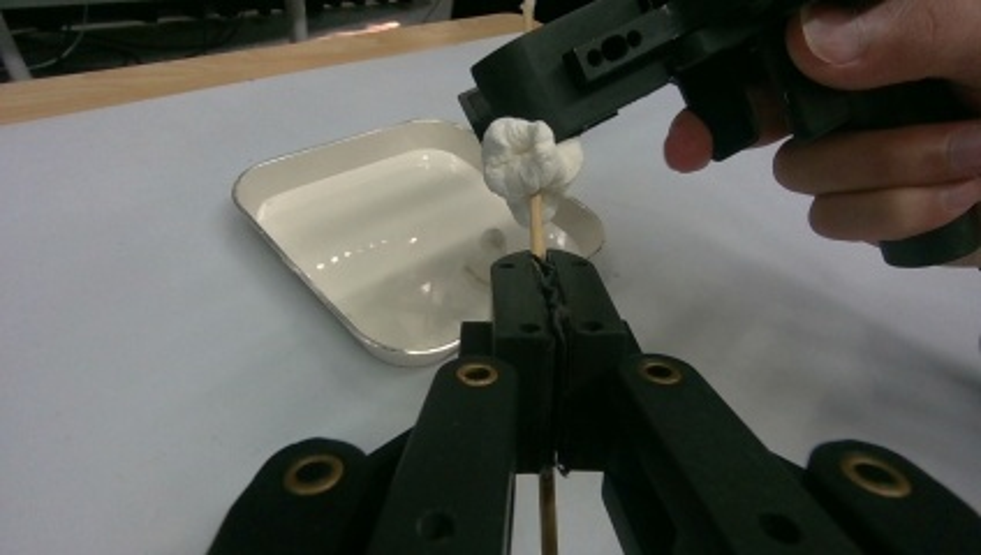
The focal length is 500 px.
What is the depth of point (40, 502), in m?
0.152
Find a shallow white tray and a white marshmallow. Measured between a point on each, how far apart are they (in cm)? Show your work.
Shallow white tray: at (382, 220), depth ≈ 27.1 cm
White marshmallow: at (533, 167), depth ≈ 9.7 cm
Offset in the image plane ≈ 6.7 cm
Depth offset = 27.1 − 9.7 = 17.4 cm
Straight-line distance = √(offset in the image plane² + depth offset²) = √(6.7² + 17.4²) = 18.6 cm
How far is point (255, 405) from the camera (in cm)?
18.6
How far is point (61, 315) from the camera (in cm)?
19.9
